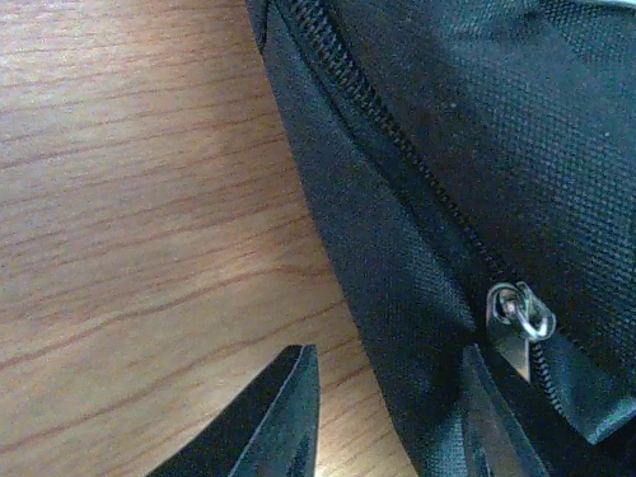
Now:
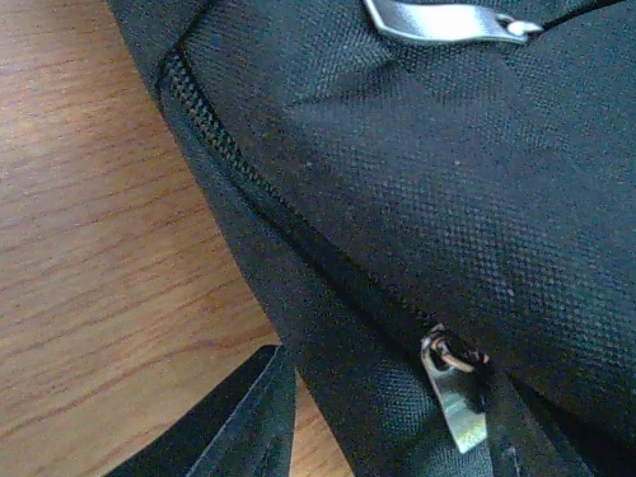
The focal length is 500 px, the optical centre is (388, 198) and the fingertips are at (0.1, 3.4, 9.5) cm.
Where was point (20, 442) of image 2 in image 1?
[118, 333]
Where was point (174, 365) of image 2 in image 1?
[259, 285]
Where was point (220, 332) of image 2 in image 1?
[304, 260]
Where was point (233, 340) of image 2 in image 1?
[316, 270]
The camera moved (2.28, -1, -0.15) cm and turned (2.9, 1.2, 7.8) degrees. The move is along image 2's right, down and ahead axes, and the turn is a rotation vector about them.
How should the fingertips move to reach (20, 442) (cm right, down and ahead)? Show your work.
In image 1: (118, 333)
Lens distortion: small
With the camera's turn undone = (118, 333) rotated by (-2.9, -1.2, -7.8) degrees = (123, 400)
Parallax in x = 123 − 20 = 103 px
Pixels from centre = 123 − 388 = -265 px
Depth = (focal length × move right − pixels from centre × move ahead) ÷ parallax = (500 × 2.28 − (-265) × (-0.15)) ÷ 103 = (1140 − 39.75) ÷ 103 = 1100.25 ÷ 103 = 10.7 cm
Right of the camera = (x − centre x) × depth ÷ focal length = (20 − 388) × 10.7 ÷ 500 = -7.9 cm
Down from the camera = (y − centre y) × depth ÷ focal length = (442 − 198) × 10.7 ÷ 500 = 5.2 cm
Offset = (right, down, depth) − fingertips = (-7.9, 5.2, 10.7) − (0.1, 3.4, 9.5) = (-8.0, 1.8, 1.2) cm
Would the fingertips close on that exact spot? no
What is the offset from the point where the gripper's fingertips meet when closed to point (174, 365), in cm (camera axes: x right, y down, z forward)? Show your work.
In image 1: (259, 285)
Lens distortion: small
With the camera's turn undone = (259, 285) rotated by (-2.9, -1.2, -7.8) degrees = (261, 330)
Parallax in x = 261 − 174 = 87 px
Pixels from centre = 261 − 388 = -127 px
Depth = (focal length × move right − pixels from centre × move ahead) ÷ parallax = (500 × 2.28 − (-127) × (-0.15)) ÷ 87 = (1140 − 19.05) ÷ 87 = 1120.95 ÷ 87 = 12.9 cm
Right of the camera = (x − centre x) × depth ÷ focal length = (174 − 388) × 12.9 ÷ 500 = -5.5 cm
Down from the camera = (y − centre y) × depth ÷ focal length = (365 − 198) × 12.9 ÷ 500 = 4.3 cm
Offset = (right, down, depth) − fingertips = (-5.5, 4.3, 12.9) − (0.1, 3.4, 9.5) = (-5.6, 0.9, 3.4) cm
Would the fingertips close on that exact spot? no
